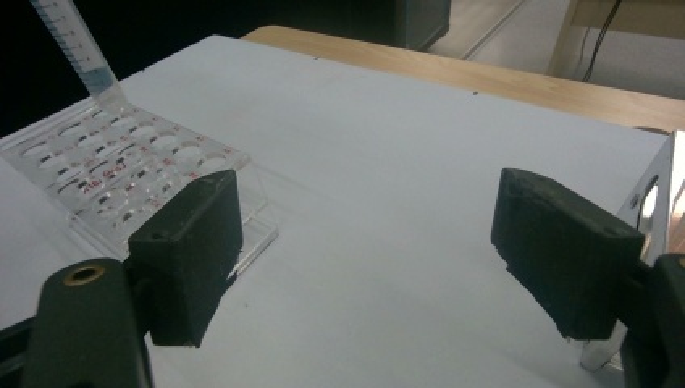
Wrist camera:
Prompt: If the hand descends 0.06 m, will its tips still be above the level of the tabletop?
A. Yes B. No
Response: A. Yes

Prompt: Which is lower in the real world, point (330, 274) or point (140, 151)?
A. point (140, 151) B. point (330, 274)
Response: B. point (330, 274)

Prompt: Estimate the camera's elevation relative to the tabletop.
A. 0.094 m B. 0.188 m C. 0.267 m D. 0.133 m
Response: B. 0.188 m

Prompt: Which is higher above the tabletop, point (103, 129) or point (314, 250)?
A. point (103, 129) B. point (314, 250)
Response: A. point (103, 129)

